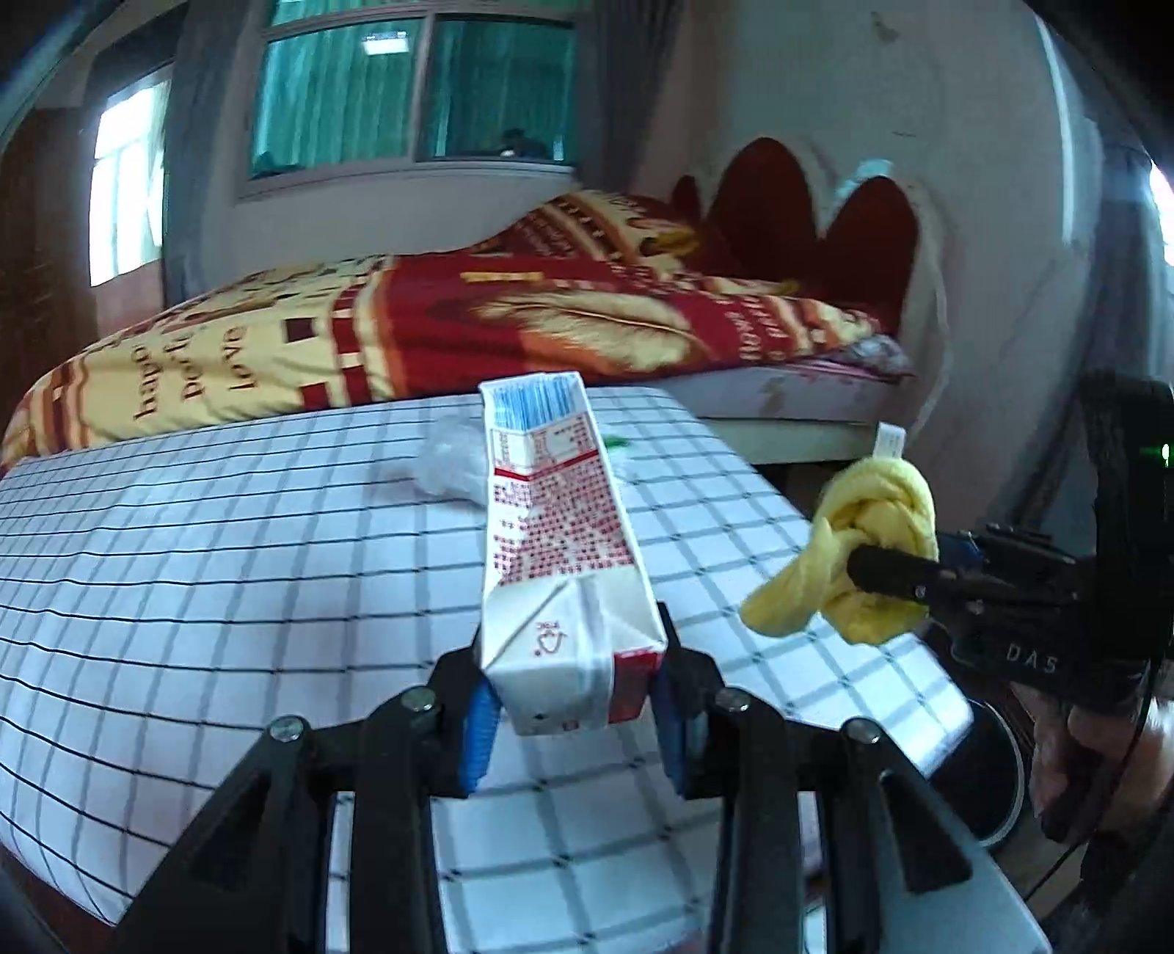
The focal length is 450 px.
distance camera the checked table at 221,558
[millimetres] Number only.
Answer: 261
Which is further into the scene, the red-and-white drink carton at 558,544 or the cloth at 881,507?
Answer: cloth
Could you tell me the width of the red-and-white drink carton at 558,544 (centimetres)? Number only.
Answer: 3.4
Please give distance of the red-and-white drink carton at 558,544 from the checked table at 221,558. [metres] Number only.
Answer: 0.309
